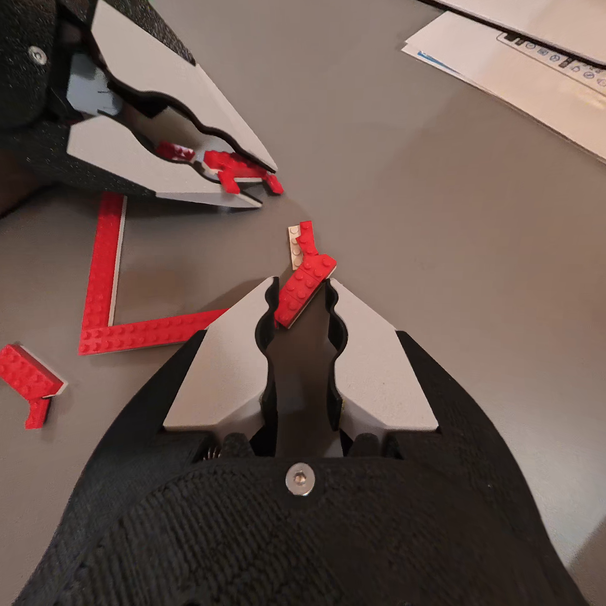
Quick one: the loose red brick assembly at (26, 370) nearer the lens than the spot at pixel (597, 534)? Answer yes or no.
no

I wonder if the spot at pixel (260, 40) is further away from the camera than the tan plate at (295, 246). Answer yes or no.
yes

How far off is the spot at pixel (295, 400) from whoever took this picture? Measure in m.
0.143 meters

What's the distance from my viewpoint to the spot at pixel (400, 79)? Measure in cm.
20.1 centimeters

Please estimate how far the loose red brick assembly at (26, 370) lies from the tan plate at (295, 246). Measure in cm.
18.3 centimeters

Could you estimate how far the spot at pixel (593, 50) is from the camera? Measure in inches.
7.2 inches

